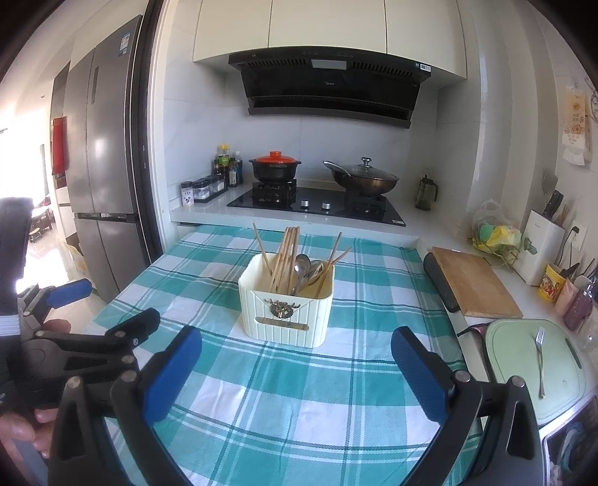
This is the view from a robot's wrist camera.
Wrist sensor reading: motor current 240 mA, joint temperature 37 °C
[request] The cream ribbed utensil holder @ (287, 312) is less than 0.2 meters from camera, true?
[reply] no
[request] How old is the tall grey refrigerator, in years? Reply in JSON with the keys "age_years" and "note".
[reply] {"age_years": null, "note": "The refrigerator's age can't be told from the photo."}
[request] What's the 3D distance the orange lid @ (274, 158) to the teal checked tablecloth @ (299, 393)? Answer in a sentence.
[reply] A string stretched from the orange lid @ (274, 158) to the teal checked tablecloth @ (299, 393) would measure 0.953 meters.
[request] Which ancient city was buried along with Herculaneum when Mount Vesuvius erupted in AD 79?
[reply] Pompeii
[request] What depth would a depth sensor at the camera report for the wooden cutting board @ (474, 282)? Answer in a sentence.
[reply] From the viewpoint of this photo, the wooden cutting board @ (474, 282) is 0.479 meters away.
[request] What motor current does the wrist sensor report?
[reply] 240 mA
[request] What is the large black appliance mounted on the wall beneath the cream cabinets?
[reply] A range hood
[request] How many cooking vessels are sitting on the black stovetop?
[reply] Two
